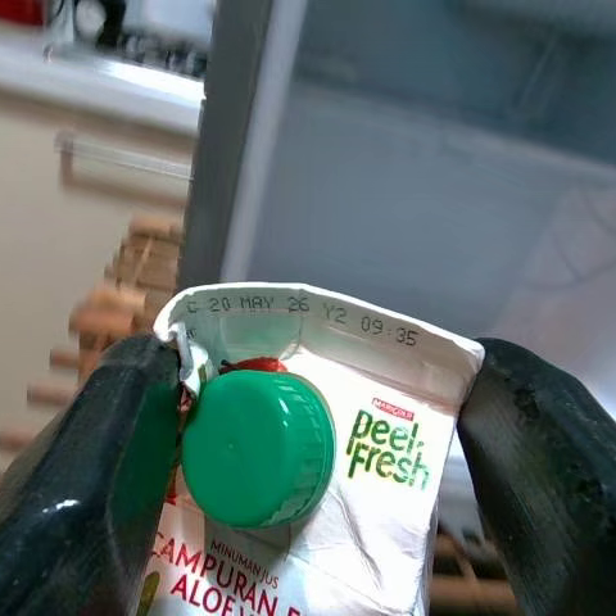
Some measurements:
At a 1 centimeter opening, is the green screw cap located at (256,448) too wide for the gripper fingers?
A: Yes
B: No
A
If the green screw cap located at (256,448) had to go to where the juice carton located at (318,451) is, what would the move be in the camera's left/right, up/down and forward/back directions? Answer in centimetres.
1.0 centimeters right, 0.1 centimeters down and 0.2 centimeters forward
